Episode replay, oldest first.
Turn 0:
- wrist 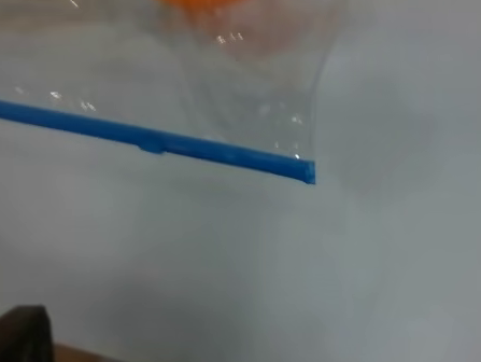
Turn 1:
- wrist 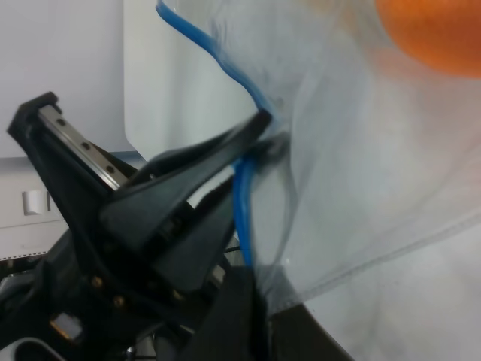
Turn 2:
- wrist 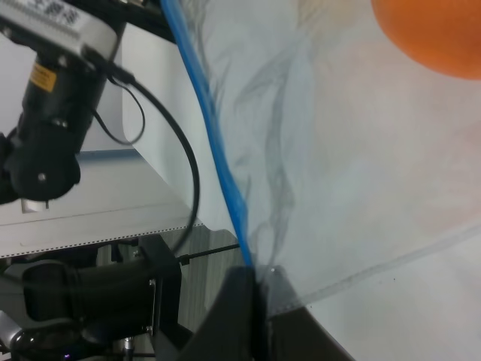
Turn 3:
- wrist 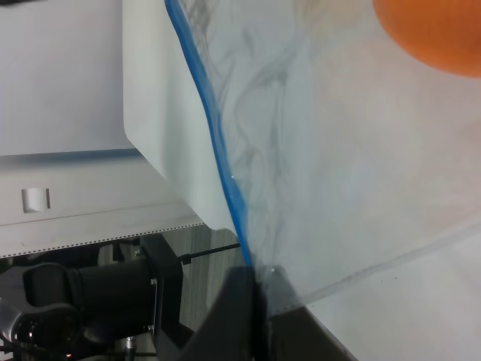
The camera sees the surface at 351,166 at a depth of 32.4 cm.
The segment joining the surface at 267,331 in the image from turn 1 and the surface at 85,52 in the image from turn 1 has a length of 79.9 cm.
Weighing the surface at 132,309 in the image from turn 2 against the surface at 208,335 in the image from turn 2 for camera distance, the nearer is the surface at 208,335 in the image from turn 2.
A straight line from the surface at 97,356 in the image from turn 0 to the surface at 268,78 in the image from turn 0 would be 20.1 cm long.
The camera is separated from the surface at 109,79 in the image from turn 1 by 84.5 cm.
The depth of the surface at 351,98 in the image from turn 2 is 31.7 cm.
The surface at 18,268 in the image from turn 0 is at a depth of 43.5 cm.
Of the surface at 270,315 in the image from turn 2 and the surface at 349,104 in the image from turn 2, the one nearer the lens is the surface at 270,315 in the image from turn 2.
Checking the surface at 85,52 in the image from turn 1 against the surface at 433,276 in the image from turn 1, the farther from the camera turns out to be the surface at 85,52 in the image from turn 1.
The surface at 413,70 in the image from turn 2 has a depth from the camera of 26.4 cm.
